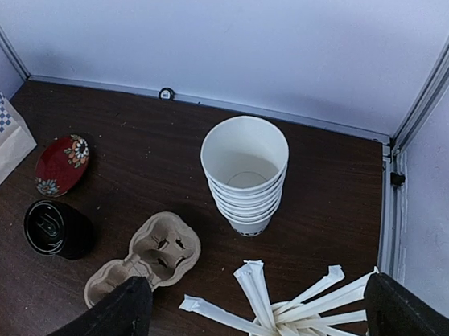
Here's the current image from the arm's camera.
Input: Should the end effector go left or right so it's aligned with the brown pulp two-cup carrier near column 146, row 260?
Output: left
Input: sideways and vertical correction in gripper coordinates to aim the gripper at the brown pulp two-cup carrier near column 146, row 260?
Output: left by 17.0 cm, down by 22.5 cm
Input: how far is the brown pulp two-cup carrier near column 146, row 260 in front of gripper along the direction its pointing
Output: around 21.7 cm
